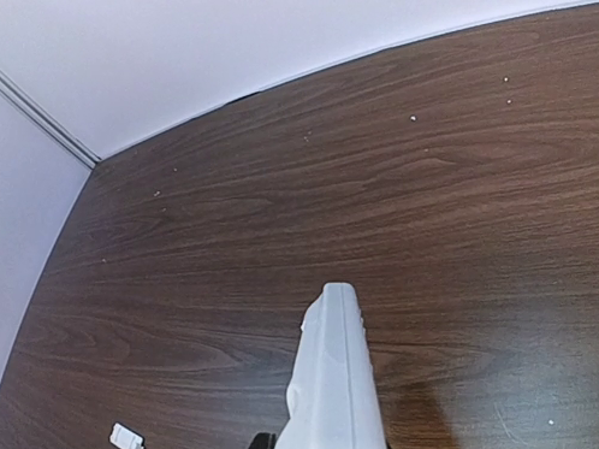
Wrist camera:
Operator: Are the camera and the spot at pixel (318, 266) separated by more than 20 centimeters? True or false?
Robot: True
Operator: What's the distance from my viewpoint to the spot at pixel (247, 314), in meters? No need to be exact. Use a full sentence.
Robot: The spot at pixel (247, 314) lies at roughly 0.39 meters from the camera.
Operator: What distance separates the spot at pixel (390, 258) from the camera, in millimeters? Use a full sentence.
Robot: From the viewpoint of this photo, the spot at pixel (390, 258) is 342 millimeters away.
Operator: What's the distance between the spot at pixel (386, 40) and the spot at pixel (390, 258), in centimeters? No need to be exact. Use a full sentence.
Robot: Going straight from the spot at pixel (386, 40) to the spot at pixel (390, 258) covers 36 centimeters.
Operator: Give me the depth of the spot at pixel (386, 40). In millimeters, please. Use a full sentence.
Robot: Along the camera's viewing axis, the spot at pixel (386, 40) is 540 millimeters out.
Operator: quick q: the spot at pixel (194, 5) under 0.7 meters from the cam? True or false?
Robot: True
